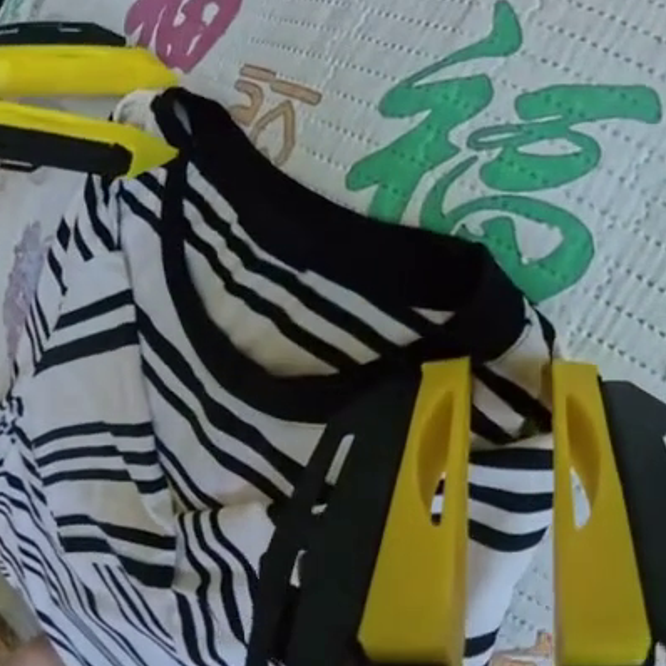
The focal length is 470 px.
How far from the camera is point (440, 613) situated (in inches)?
2.34

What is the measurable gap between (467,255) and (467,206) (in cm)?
1.7

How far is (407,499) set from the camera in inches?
3.12

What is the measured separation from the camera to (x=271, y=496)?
185mm

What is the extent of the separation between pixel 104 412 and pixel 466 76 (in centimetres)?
22.6

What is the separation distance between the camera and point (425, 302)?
0.454ft

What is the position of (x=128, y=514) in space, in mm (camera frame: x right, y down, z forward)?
(-121, 95, 252)

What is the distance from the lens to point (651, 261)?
10.6 centimetres

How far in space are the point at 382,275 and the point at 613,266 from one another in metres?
0.069

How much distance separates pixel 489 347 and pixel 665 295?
5.2 cm

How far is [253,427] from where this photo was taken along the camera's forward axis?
18.3 centimetres

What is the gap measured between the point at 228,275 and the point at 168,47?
0.131 metres

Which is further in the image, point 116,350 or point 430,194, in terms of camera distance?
point 116,350

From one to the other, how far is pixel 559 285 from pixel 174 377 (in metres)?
0.165

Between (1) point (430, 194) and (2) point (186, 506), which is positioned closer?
(1) point (430, 194)

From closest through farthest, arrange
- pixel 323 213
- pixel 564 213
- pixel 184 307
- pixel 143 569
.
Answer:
1. pixel 564 213
2. pixel 323 213
3. pixel 184 307
4. pixel 143 569

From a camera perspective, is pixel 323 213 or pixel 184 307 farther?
pixel 184 307

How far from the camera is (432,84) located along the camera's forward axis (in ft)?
0.456

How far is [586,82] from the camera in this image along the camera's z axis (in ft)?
0.365

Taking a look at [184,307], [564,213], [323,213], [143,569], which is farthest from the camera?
[143,569]

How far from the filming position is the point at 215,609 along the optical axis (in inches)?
9.02

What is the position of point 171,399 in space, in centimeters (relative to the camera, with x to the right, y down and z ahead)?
(-7.5, 2.8, 21.8)

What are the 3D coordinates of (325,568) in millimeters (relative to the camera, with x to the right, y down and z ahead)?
(-3, 37, 71)
